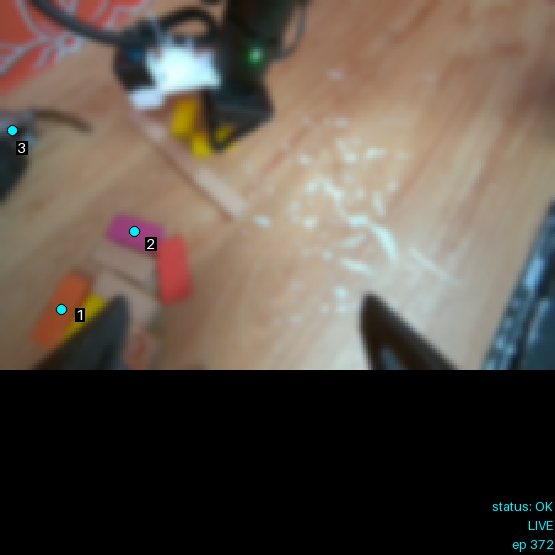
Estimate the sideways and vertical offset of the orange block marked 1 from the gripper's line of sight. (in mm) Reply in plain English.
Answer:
Just 190 mm left and 138 mm down.
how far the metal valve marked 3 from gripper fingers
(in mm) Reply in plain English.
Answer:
The fingertips are 406 mm from the metal valve marked 3.
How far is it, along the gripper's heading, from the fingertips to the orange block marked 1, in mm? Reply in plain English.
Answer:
93 mm along the approach axis.
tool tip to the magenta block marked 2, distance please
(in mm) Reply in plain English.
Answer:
218 mm, roughly.
